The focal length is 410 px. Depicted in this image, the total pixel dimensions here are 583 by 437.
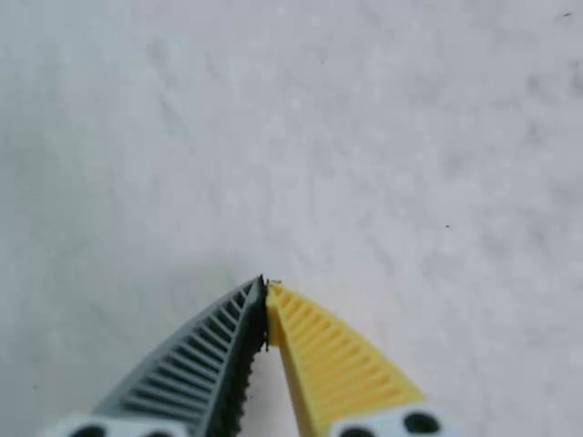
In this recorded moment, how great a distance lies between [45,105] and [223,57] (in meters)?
0.08

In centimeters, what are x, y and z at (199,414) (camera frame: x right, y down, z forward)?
(-1.8, 3.8, 8.1)

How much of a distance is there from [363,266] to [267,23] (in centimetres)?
10.3

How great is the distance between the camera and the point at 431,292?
14.2cm

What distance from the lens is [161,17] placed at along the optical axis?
6.73 inches

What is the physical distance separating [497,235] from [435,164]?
0.03 m

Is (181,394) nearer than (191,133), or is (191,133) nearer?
(181,394)

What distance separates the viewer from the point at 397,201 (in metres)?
0.15

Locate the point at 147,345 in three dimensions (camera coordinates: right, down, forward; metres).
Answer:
(-0.054, 0.046, 0.153)

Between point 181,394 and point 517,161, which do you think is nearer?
point 181,394

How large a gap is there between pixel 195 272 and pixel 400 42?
0.12m

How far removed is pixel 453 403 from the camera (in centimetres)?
13.5

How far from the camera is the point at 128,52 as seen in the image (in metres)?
0.17

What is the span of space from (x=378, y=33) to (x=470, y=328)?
11.3cm

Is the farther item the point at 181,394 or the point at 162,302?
the point at 162,302

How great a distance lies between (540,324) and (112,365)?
151 millimetres

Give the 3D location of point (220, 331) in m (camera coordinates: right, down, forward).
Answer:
(-0.019, 0.029, 0.107)

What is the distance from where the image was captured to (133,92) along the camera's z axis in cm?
16.7

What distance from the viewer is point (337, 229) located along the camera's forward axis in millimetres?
149

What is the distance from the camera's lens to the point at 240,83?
0.533ft

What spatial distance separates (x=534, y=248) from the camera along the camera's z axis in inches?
5.43
